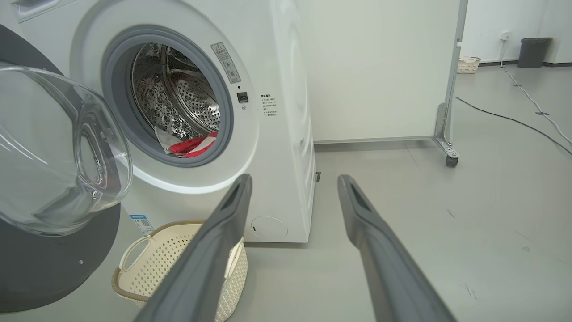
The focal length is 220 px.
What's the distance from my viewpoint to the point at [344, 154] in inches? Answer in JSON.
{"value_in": 46.8}

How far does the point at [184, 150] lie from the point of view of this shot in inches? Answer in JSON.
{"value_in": 24.2}

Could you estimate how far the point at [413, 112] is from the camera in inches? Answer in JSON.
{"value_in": 39.6}

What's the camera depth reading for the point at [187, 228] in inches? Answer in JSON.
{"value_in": 25.8}

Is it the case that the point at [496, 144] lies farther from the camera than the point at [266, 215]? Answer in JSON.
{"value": true}

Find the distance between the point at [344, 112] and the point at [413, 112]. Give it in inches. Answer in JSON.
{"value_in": 12.2}

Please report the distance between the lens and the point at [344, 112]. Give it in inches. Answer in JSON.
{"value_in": 41.4}

